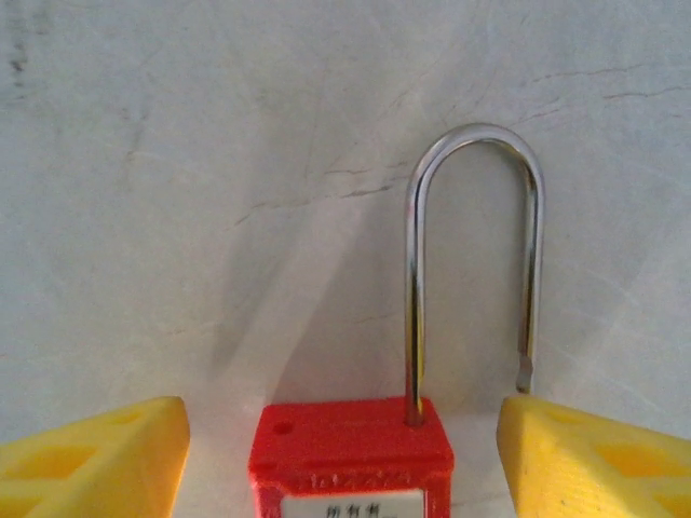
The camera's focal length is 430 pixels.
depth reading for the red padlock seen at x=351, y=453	80 mm
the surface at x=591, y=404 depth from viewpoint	99 mm
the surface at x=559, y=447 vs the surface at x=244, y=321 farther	the surface at x=244, y=321
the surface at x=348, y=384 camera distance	96 mm
